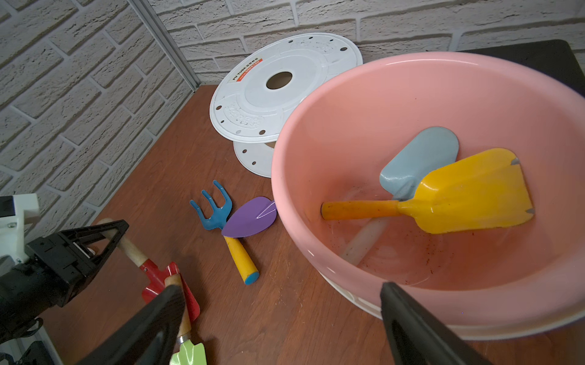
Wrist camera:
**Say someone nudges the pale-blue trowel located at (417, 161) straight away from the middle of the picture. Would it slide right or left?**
Right

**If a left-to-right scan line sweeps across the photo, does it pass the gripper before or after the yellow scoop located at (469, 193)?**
Before

